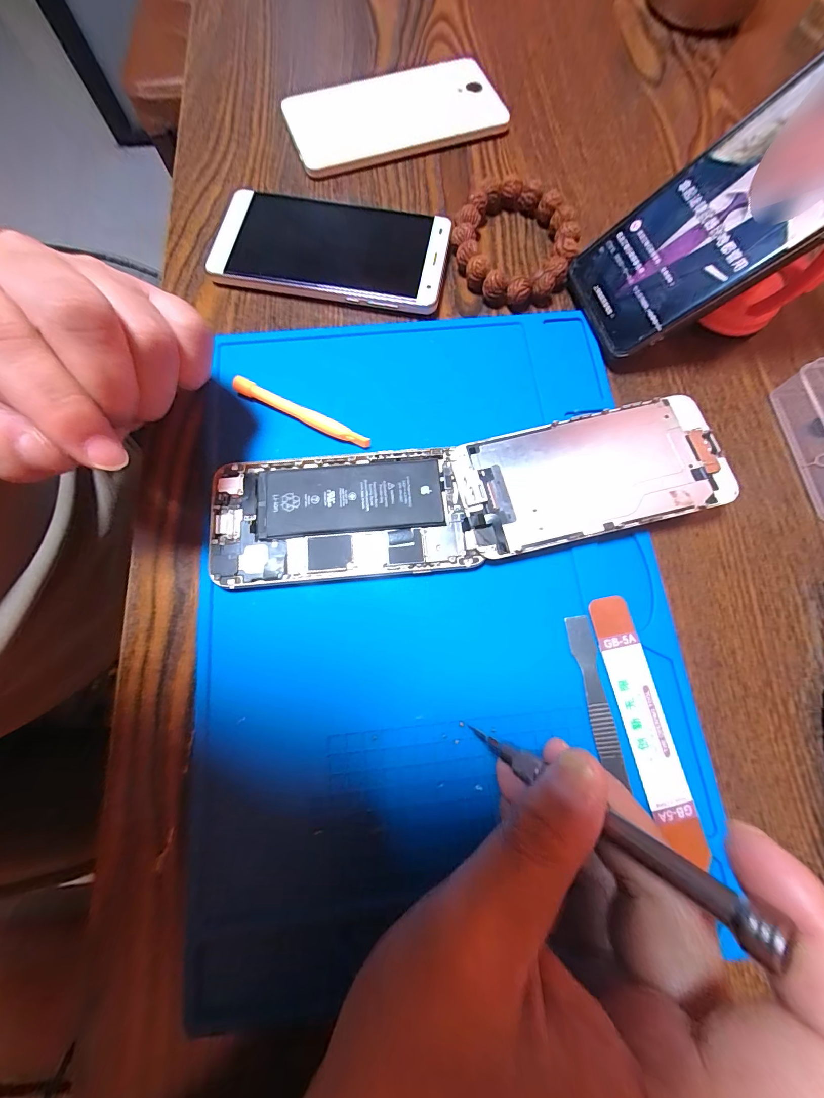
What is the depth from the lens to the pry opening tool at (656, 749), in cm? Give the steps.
Edge pixels: (603, 597), (690, 859)
Physical size across the view ~ 12.7 cm
Size in pixels = sqrt((690 - 603)**2 + (859 - 597)**2) = 276 px
Focal length ~ 370 px
Depth = focal length * physical size / size in pixels = 370 * 12.7 / 276 = 17.0 cm
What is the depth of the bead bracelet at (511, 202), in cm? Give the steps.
Edge pixels: (515, 177), (515, 313)
Physical size across the view ~ 8.6 cm
Size in pixels = 313 - 177 = 136 px
Depth = focal length * physical size / size in pixels = 370 * 8.6 / 136 = 23.4 cm
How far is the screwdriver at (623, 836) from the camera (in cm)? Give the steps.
Edge pixels: (468, 725), (786, 969)
Physical size across the view ~ 13.6 cm
Size in pixels = sqrt((786 - 468)**2 + (969 - 725)**2) = 401 px
Depth = focal length * physical size / size in pixels = 370 * 13.6 / 401 = 12.5 cm
